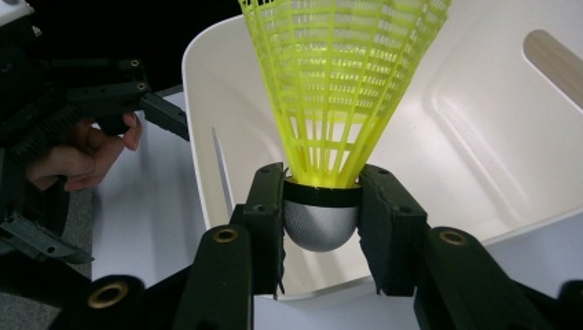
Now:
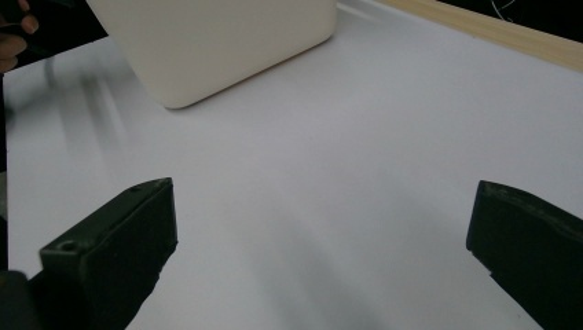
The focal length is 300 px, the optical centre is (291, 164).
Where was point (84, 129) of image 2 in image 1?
hidden
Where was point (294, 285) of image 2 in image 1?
out of view
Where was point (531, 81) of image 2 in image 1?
out of view
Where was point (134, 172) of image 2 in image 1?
out of view
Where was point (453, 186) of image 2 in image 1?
out of view
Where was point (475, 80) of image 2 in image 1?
out of view
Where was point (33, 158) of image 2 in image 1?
hidden
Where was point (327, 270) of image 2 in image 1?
out of view
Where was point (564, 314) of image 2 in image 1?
on the gripper
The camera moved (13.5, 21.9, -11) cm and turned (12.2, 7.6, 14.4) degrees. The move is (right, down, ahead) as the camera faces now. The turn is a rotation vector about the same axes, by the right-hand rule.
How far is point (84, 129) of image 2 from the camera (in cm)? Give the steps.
In image 1: hidden, so can't triangulate
Depth: about 33.2 cm
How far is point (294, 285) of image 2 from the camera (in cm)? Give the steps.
In image 1: out of view, so can't triangulate
Depth: about 19.2 cm
